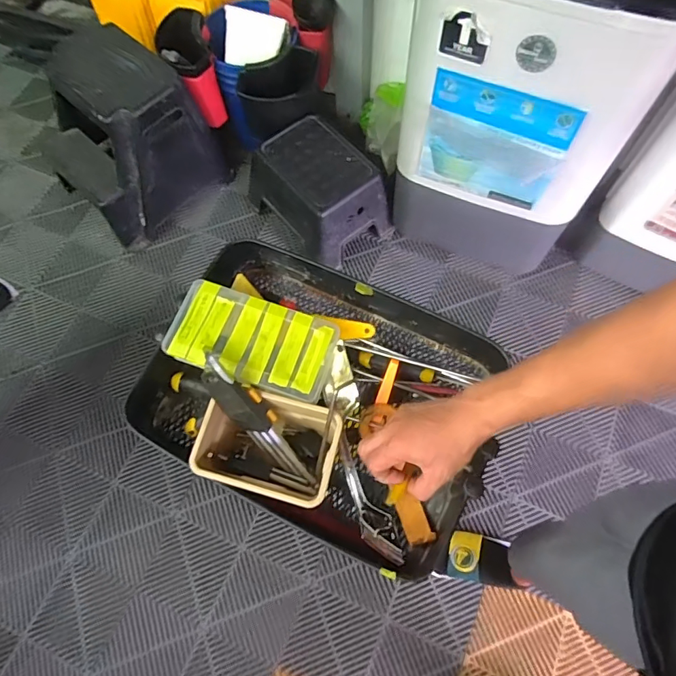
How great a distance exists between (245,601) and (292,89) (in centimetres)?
137.0

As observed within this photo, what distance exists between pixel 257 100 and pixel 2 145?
1.022m

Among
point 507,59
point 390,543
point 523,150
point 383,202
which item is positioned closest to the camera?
point 390,543

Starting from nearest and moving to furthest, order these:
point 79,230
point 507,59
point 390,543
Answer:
point 390,543 → point 507,59 → point 79,230

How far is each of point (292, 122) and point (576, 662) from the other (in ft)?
5.139

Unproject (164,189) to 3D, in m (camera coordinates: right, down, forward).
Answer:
(-0.531, -0.454, 1.462)

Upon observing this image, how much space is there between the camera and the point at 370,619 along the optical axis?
113.8cm

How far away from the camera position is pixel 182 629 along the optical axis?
1133 millimetres

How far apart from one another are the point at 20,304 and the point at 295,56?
3.619 ft

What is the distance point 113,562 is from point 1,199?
50.40 inches

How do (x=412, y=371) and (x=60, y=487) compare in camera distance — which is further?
(x=60, y=487)

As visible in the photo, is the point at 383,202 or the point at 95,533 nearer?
the point at 95,533

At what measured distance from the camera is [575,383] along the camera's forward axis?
0.421 m

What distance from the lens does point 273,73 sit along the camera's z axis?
1345 millimetres

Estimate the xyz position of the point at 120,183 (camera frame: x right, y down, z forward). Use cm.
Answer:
(-63.2, -44.8, 139.1)

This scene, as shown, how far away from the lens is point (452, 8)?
33.16 inches

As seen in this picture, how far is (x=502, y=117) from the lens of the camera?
97.7 cm

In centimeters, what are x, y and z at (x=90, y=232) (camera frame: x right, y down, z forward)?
(-80.8, -34.2, 155.9)

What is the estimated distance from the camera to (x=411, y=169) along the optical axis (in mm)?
1224

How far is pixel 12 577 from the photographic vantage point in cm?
118.8

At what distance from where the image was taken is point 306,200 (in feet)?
4.300

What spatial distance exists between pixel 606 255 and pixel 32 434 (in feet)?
5.575
